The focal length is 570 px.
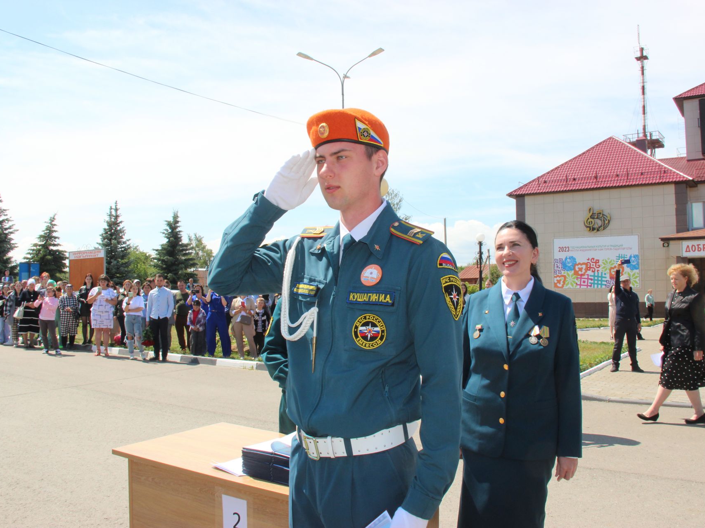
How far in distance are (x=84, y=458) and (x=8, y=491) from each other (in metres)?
0.94

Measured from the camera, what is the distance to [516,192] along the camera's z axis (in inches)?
1493

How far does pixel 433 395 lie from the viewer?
67.5 inches

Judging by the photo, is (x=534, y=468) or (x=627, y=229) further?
(x=627, y=229)

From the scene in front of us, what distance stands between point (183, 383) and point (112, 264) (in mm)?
41550

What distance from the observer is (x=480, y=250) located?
2501 cm

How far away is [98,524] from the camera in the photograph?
13.7 feet

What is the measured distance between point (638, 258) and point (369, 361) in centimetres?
3623

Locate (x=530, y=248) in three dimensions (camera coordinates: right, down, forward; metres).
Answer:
(1.00, -0.09, 3.17)

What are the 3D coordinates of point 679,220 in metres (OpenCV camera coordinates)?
(19.38, -2.58, 33.29)

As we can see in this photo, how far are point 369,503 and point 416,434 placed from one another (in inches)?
193

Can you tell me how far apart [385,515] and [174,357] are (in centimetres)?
1305

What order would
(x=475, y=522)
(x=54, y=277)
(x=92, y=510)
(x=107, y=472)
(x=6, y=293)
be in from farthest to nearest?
(x=54, y=277) → (x=6, y=293) → (x=107, y=472) → (x=92, y=510) → (x=475, y=522)

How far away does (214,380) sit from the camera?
1058cm

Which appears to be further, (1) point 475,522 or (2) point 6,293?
(2) point 6,293

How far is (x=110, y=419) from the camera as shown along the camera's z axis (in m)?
7.35

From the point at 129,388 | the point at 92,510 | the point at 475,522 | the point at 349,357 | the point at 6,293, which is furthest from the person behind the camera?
the point at 6,293

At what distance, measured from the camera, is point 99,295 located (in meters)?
14.7

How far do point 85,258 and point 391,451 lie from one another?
992 inches

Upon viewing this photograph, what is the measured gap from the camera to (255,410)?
25.9 ft

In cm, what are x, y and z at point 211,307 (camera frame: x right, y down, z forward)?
(-345, 108, 1390)

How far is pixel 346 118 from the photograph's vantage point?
194 centimetres

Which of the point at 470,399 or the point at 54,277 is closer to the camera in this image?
the point at 470,399
